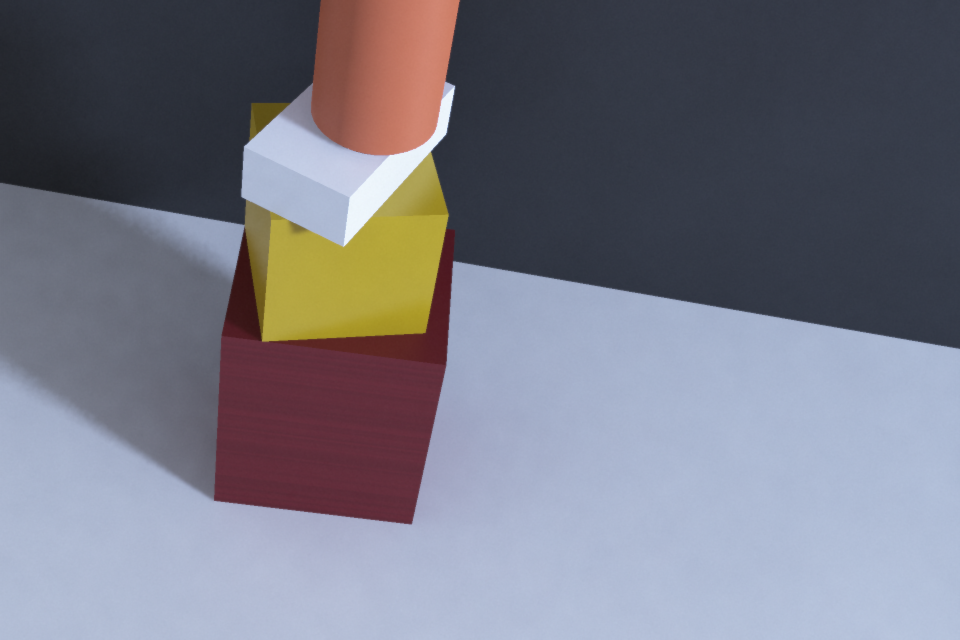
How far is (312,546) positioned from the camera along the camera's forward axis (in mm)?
492

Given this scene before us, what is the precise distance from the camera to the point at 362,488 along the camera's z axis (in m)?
0.491

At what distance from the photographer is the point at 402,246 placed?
16.56 inches

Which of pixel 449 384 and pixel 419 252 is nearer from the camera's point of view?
pixel 419 252

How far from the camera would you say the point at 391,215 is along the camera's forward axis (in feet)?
1.348

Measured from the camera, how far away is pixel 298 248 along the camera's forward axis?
1.352ft

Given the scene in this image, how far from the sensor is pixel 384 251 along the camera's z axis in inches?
16.55

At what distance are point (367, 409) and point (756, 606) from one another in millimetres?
156

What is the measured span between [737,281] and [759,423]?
0.063m

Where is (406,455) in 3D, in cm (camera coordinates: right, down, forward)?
(-2.4, 4.5, 47.7)

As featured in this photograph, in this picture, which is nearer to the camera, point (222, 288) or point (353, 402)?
point (353, 402)

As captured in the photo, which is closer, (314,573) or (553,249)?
(314,573)

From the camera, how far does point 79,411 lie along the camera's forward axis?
1.690 feet

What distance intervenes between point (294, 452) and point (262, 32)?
155mm

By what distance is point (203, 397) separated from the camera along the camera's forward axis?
528 millimetres

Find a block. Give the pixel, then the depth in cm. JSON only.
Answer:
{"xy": [328, 411], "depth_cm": 46.2}

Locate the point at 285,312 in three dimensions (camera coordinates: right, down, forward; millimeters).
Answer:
(-58, -2, 431)

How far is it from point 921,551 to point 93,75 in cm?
35.4
